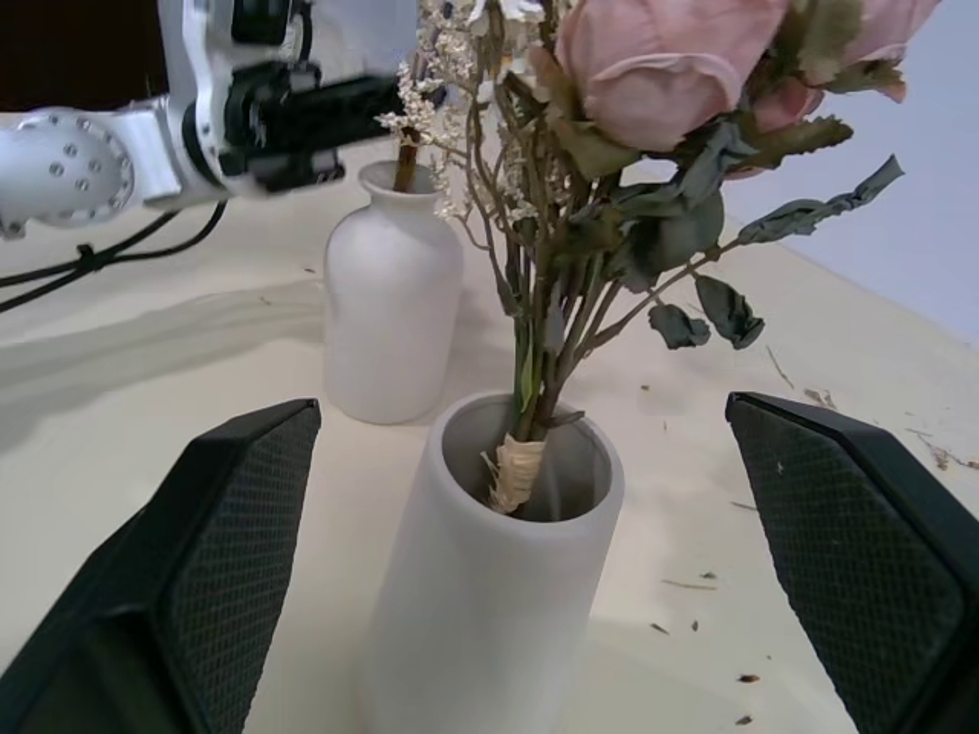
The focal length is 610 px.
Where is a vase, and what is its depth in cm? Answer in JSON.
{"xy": [474, 641], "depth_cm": 18.3}
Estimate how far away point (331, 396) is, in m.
0.366
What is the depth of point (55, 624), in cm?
5.4
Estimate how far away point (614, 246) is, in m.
0.146
